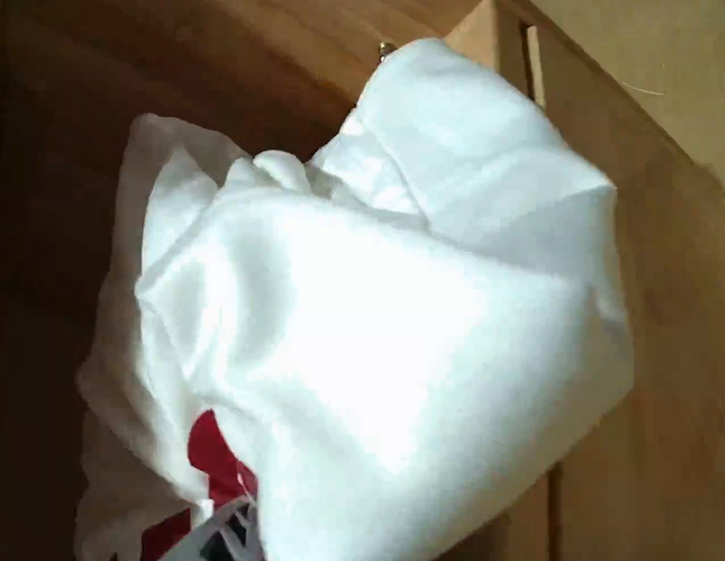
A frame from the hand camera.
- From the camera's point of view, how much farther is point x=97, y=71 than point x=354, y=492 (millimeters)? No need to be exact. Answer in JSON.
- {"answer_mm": 137}
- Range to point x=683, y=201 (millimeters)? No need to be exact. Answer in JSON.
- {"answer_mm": 211}
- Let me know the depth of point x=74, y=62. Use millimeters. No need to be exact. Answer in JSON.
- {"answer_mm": 217}
